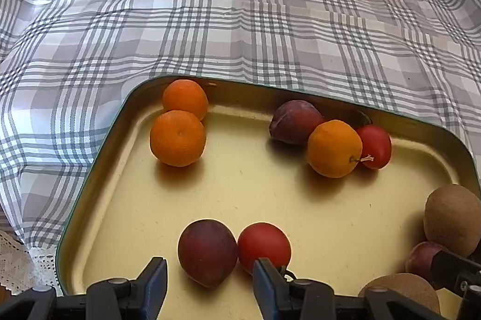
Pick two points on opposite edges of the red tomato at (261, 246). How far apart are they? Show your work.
Actual size ≈ 3.3 cm
Edge pixels: (238, 250), (289, 242)
Size in pixels = √((289 - 238)² + (250 - 242)²) = 52 px
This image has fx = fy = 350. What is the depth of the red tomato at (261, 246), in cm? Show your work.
Depth = focal length × actual size / size in pixels = 350 × 3.3 / 52 = 22.2 cm
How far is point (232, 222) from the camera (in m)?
0.249
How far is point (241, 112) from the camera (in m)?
0.295
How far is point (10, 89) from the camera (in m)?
0.313
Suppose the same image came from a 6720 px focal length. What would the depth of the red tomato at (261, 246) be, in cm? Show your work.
Depth = focal length × actual size / size in pixels = 6720 × 3.3 / 52 = 426.5 cm
